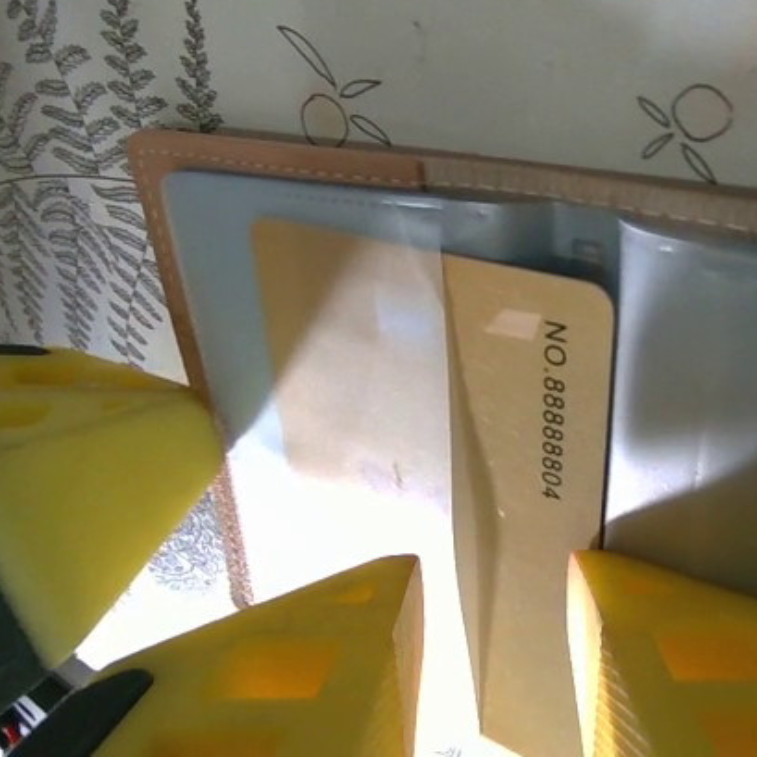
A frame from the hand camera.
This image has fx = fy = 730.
Is the tan card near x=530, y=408 within a radius of 1.5 cm around the gripper fingertips? Return JSON.
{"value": false}
